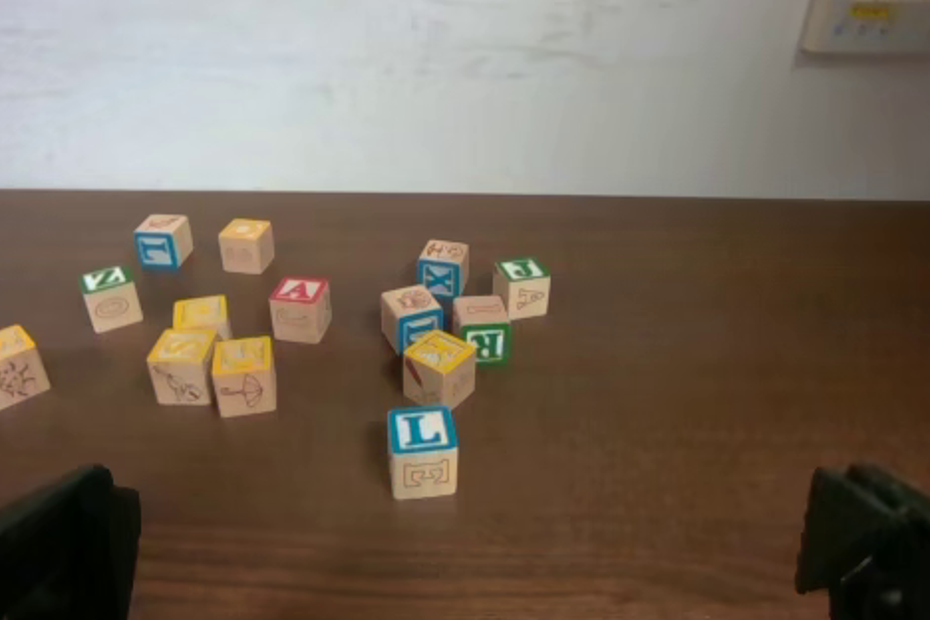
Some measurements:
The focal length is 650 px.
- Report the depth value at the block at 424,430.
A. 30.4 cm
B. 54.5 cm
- A
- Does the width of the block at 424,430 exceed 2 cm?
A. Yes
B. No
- A
